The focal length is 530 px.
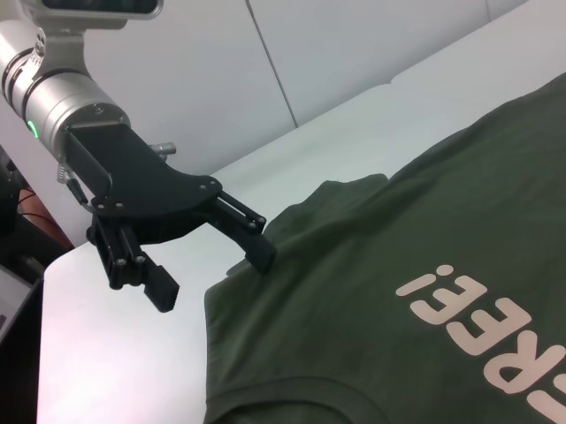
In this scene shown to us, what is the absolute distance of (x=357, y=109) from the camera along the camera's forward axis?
807mm

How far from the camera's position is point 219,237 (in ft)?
2.091

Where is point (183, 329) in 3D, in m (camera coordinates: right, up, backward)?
(-0.100, -0.111, -0.515)

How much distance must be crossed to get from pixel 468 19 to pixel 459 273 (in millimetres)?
610

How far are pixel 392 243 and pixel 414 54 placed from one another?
0.495 meters

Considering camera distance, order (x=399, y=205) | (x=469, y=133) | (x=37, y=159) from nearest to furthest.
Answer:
(x=399, y=205)
(x=469, y=133)
(x=37, y=159)

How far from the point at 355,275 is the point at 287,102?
0.434 metres

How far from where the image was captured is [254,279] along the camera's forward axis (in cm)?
51.2

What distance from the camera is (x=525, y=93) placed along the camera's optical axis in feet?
2.108

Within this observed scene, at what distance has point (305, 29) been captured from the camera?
810mm

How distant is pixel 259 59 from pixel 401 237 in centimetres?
42.6

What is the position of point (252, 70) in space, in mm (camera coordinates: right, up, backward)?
(-54, 217, -807)

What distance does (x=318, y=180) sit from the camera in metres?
0.664

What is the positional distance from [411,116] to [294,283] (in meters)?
0.329

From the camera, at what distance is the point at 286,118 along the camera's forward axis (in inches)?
33.52

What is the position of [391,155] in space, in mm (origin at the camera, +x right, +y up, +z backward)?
(124, 72, -645)

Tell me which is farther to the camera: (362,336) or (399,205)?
(399,205)

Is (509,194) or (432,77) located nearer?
(509,194)

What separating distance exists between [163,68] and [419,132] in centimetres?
37.0

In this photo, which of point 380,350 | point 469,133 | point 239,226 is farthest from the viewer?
point 469,133

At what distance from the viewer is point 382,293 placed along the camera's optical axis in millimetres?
448

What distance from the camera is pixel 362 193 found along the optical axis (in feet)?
1.946

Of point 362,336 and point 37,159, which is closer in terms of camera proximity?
point 362,336
